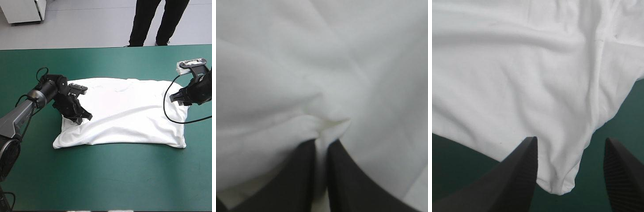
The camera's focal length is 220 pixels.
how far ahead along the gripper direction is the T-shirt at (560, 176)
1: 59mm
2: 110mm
2: 110mm
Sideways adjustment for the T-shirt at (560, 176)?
12mm left.
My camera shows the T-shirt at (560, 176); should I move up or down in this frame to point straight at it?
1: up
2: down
2: down
